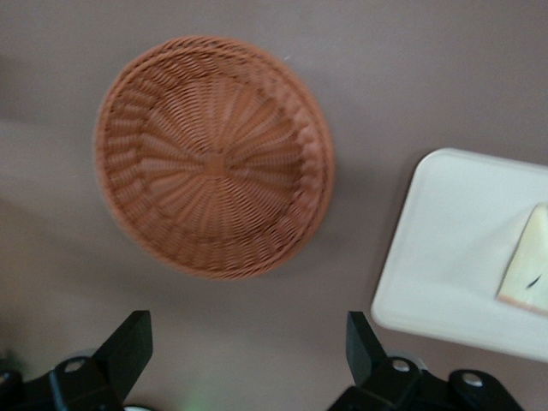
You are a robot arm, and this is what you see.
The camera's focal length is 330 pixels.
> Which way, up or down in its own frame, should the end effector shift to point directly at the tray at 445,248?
Down.
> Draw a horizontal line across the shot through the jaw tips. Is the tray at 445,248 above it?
Yes.
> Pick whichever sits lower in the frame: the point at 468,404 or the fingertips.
The point at 468,404.
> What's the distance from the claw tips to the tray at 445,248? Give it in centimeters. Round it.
Roughly 38 centimeters.
